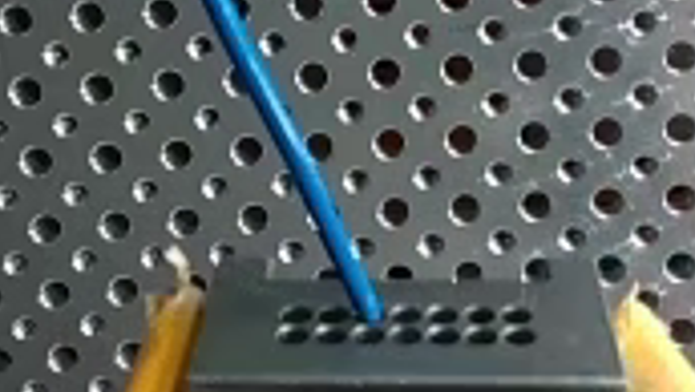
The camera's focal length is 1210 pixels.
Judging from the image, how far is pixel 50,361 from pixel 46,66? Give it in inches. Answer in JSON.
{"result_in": 3.5}
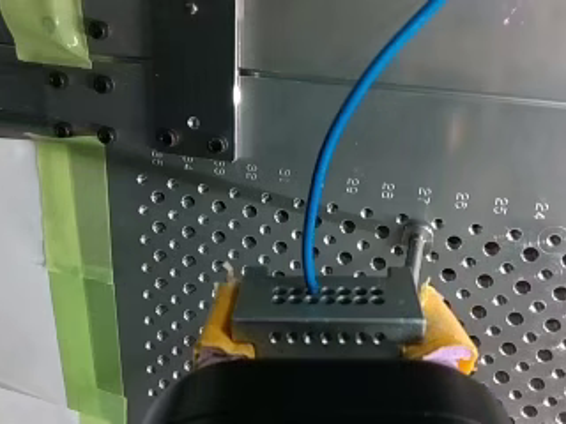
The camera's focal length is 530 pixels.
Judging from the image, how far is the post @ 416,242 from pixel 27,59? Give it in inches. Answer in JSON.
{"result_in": 9.9}
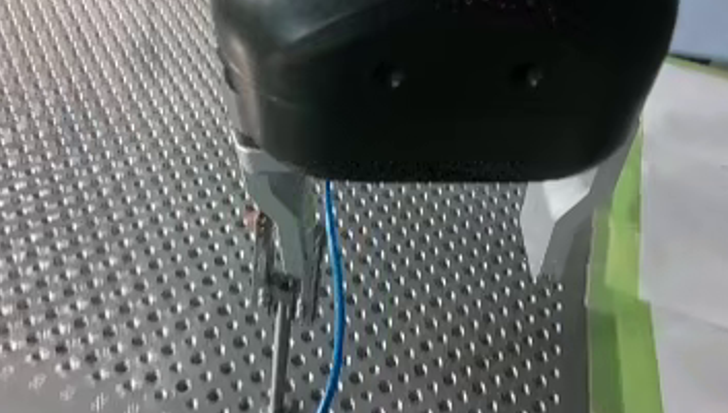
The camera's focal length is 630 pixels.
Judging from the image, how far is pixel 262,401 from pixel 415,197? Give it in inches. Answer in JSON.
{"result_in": 9.0}
